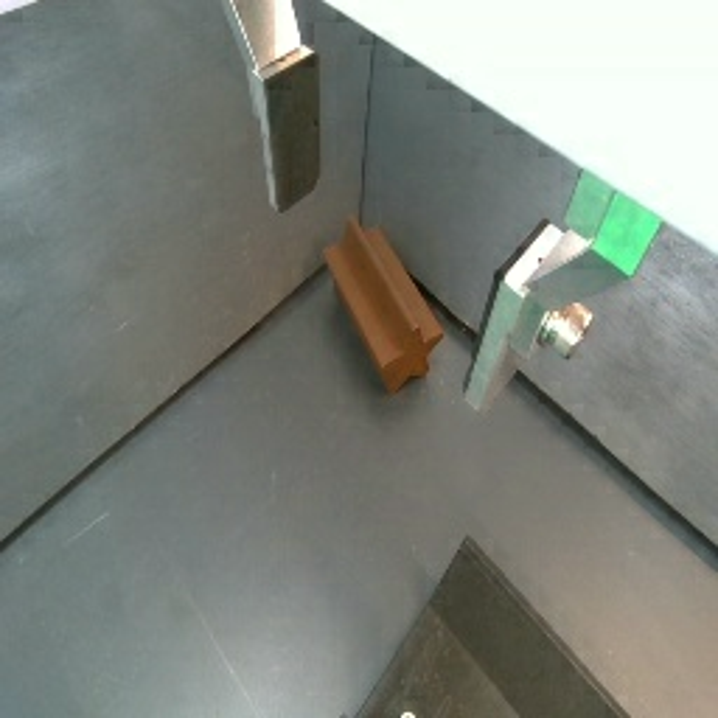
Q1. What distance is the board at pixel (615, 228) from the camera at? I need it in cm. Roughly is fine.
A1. 9 centimetres

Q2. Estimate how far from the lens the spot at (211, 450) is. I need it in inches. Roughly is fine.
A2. 12 inches

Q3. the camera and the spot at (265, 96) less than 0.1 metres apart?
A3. no

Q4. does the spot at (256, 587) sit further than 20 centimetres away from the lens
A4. yes

